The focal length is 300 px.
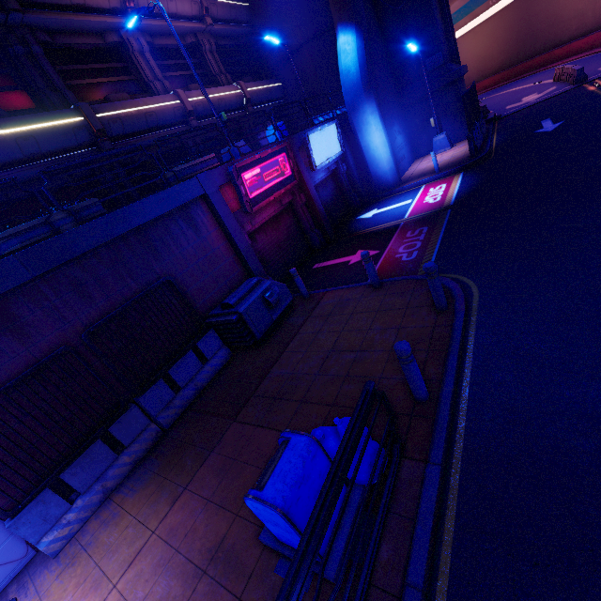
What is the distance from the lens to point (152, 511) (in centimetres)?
514

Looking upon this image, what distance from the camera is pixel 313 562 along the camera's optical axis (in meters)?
2.50

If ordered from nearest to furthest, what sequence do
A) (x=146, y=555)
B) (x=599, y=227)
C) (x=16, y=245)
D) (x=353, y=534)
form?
(x=353, y=534) < (x=146, y=555) < (x=16, y=245) < (x=599, y=227)

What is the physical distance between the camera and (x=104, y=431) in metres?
6.14

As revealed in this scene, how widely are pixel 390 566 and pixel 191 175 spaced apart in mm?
10052

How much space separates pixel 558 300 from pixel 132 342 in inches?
348

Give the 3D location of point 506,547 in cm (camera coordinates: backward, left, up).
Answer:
(-298, -205, -246)

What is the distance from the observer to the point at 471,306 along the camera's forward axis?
6160mm

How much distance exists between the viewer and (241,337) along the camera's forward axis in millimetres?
8062

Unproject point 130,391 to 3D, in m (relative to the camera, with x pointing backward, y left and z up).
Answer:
(-7.06, 4.01, -2.13)

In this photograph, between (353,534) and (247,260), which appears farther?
(247,260)

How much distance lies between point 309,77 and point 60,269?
21.1m

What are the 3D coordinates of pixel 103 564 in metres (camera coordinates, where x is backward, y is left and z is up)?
(-4.68, 3.06, -4.12)

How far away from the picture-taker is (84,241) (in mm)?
6430

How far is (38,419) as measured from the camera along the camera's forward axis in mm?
5762

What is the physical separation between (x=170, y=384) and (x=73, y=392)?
1.94 metres

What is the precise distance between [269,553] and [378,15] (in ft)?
84.2

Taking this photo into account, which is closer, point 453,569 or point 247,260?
point 453,569

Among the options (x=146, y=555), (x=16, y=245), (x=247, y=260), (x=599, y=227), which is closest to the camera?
(x=146, y=555)

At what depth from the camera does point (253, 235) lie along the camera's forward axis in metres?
11.6

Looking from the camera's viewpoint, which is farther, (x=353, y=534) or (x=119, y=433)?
(x=119, y=433)

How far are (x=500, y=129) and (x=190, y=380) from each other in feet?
73.1

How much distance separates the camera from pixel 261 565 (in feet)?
12.0
